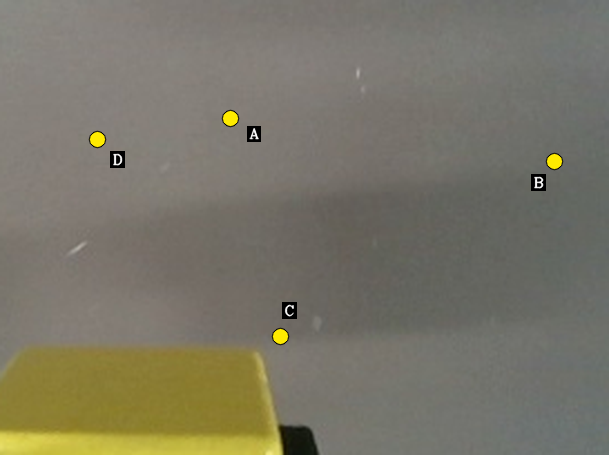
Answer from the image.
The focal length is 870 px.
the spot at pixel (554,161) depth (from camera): 31 cm
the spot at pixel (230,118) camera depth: 28 cm
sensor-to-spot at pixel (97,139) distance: 28 cm
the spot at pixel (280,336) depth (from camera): 32 cm
